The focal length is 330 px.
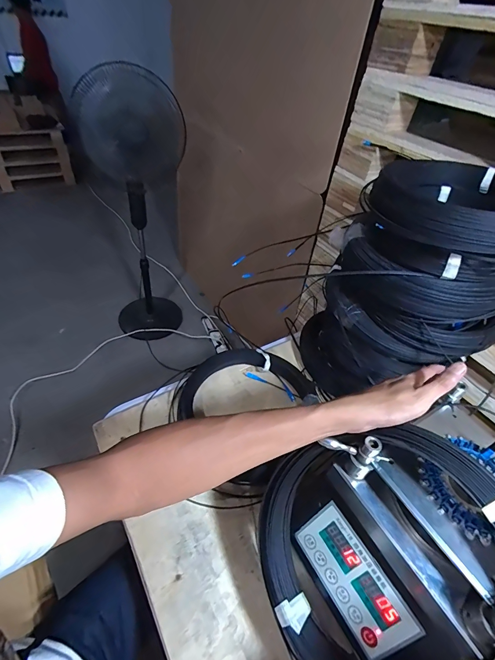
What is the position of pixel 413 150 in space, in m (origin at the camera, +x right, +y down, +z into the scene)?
(0.413, -0.445, 0.809)

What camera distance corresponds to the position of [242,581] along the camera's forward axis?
0.511 m

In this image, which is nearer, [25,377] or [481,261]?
[481,261]

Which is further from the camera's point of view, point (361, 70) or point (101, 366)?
point (101, 366)

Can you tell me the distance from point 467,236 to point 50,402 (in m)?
1.786

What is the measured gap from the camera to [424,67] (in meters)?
0.792

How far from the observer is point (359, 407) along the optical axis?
0.362 m

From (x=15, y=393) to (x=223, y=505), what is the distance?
1433 mm

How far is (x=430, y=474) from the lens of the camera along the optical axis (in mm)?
378

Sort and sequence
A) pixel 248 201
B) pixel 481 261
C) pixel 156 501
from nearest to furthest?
pixel 156 501 < pixel 481 261 < pixel 248 201

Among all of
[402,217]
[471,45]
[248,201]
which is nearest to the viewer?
[402,217]

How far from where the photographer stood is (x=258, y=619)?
0.479m

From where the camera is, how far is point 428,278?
55.0 centimetres

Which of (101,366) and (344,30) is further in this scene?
(101,366)

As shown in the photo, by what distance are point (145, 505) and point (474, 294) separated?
59.0 centimetres

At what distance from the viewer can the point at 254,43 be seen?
115.1cm

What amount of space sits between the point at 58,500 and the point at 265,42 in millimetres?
1538

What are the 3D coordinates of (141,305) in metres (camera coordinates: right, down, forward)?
(-0.666, -0.153, 2.042)

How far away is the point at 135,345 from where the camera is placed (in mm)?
1856

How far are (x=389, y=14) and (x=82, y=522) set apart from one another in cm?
110.8

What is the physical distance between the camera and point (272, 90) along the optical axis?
1358 mm

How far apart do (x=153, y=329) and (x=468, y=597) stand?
1.803 meters

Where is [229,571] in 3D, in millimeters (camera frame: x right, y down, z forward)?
(-29, 386, 521)
